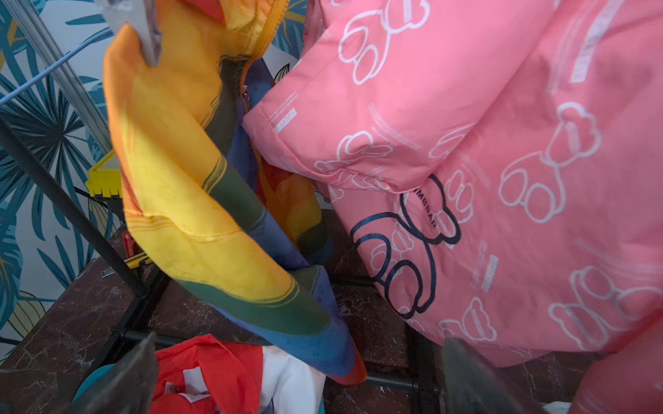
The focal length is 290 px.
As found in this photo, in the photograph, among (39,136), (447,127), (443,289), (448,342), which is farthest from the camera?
(39,136)

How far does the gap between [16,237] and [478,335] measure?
0.899 meters

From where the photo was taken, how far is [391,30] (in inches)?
6.91

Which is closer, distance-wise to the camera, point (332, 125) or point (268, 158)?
point (332, 125)

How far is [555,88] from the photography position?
0.167 m

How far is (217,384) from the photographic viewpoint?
0.366 m

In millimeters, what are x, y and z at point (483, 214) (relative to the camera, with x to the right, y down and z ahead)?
(113, 4, 233)

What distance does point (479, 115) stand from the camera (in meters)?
0.191

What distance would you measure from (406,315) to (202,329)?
0.420 m

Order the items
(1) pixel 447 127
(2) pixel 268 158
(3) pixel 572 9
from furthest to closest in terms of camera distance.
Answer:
1. (2) pixel 268 158
2. (1) pixel 447 127
3. (3) pixel 572 9

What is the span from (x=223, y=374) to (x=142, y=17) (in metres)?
0.387

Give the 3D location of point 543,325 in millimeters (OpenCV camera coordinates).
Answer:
(147, 77, 228)

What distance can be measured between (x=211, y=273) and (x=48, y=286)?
836mm

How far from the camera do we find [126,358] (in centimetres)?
7.9

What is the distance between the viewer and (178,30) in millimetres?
148

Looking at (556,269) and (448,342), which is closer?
(448,342)

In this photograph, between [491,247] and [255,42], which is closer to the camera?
[255,42]

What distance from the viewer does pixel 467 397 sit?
9.1 centimetres

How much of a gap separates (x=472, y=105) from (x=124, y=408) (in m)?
0.208

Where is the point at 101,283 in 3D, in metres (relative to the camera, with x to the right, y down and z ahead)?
(-0.562, 0.174, 0.652)

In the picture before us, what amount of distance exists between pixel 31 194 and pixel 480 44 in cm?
90.7

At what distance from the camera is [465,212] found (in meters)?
0.249

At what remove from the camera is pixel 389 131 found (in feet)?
0.643
